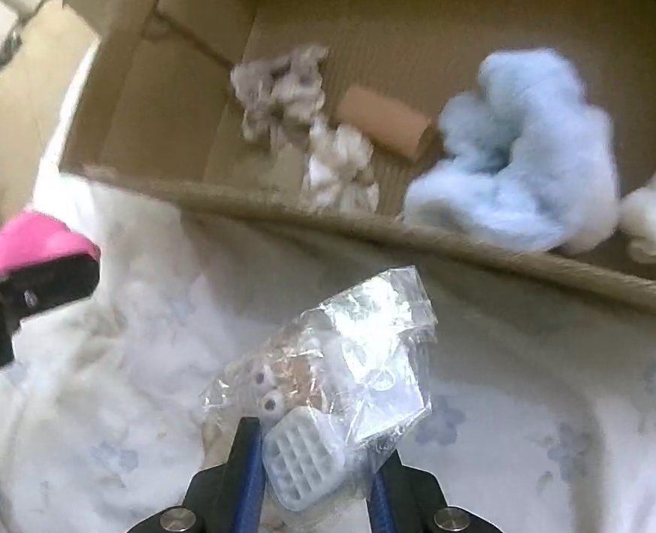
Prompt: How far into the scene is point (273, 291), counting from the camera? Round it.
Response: The camera depth at point (273, 291) is 0.23 meters.

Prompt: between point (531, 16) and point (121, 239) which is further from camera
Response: Given point (531, 16) and point (121, 239), the farther one from the lens is point (121, 239).

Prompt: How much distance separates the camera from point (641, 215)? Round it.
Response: Point (641, 215) is at a depth of 0.15 meters.

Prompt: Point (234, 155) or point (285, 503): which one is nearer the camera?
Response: Comparing point (234, 155) with point (285, 503), the nearer to the camera is point (285, 503).

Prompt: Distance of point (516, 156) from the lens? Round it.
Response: Relative to the camera, point (516, 156) sits at a depth of 0.16 meters.

